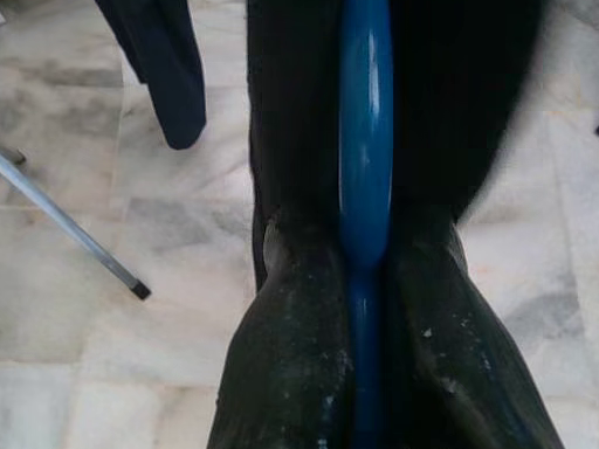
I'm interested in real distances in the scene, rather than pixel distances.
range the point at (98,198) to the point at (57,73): 400 millimeters
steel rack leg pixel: (50,206)
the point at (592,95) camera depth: 1007 millimeters
